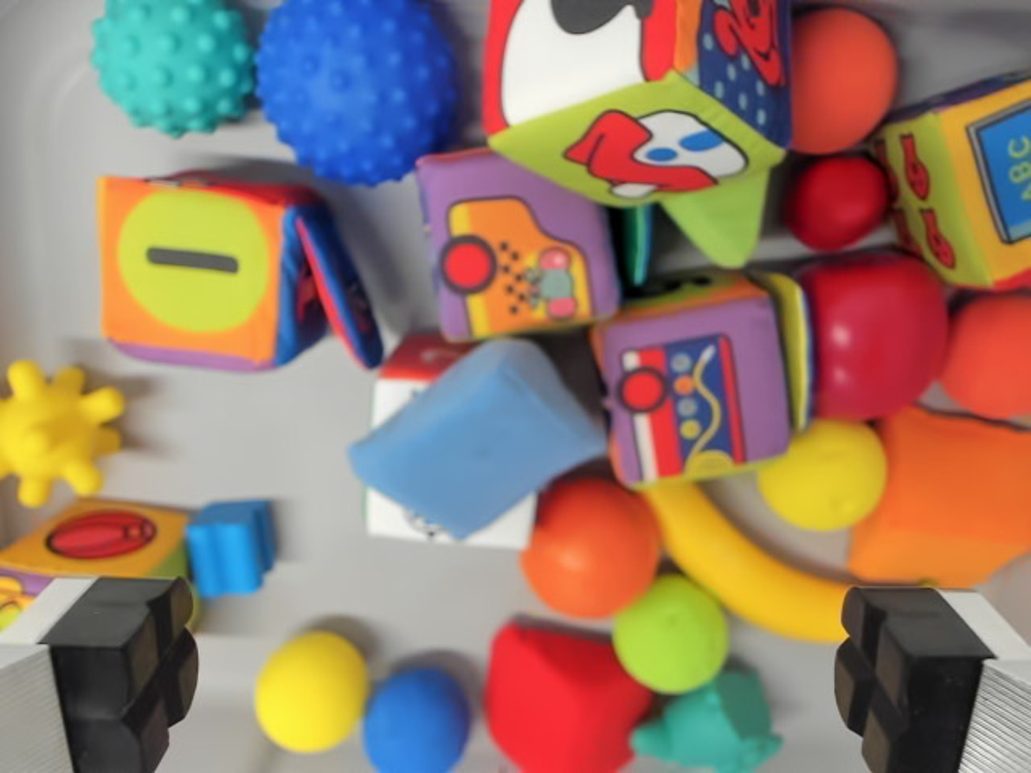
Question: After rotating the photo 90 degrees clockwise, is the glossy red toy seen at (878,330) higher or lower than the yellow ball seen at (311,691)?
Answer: lower

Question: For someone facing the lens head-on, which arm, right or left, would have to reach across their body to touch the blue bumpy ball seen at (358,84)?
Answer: left

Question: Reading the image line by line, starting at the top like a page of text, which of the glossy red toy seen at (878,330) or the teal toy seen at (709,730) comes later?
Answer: the teal toy

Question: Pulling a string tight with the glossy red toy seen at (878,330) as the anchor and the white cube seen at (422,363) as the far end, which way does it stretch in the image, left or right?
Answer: left

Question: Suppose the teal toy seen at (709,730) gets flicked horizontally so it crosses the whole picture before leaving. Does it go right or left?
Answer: left

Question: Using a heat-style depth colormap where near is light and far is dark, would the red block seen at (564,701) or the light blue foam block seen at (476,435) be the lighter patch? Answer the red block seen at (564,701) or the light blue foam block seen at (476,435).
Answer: the light blue foam block

